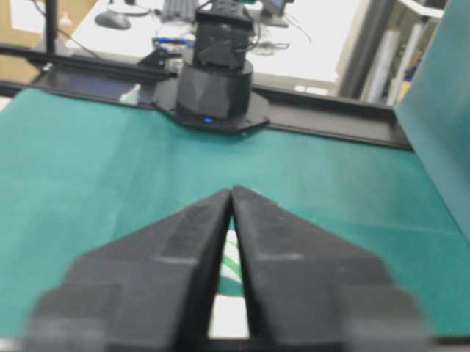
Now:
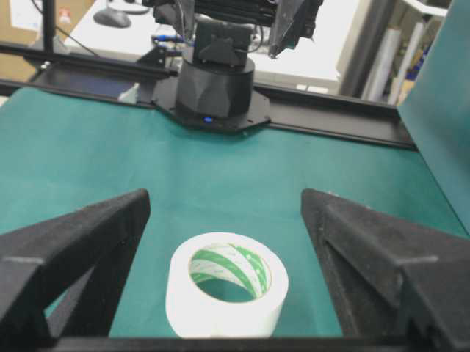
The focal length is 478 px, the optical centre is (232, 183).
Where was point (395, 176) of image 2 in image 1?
[391, 176]
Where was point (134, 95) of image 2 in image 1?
[135, 96]
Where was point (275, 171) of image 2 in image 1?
[273, 171]
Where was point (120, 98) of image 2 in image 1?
[121, 99]
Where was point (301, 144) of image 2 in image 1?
[299, 144]
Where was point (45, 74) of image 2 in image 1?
[48, 76]
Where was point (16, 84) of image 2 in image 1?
[18, 86]
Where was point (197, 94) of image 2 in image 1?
[197, 95]
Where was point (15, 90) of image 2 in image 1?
[18, 91]
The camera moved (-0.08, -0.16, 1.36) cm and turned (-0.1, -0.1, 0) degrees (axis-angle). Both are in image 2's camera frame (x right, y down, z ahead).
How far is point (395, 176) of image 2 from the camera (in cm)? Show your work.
Same point in image 1: (391, 176)
Lens distortion: small
Without the rotation = (391, 176) rotated by (0.1, 0.1, 0) degrees = (392, 175)
Parallax in x = 392 − 395 = -3 px, too small to triangulate
Depth by eye ≈ 74.7 cm
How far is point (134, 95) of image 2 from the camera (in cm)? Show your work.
Same point in image 1: (135, 96)
Lens distortion: small
Without the rotation = (135, 96) rotated by (0.1, 0.1, 0) degrees = (136, 95)
Parallax in x = 136 − 134 = 2 px, too small to triangulate
Depth by eye ≈ 79.5 cm
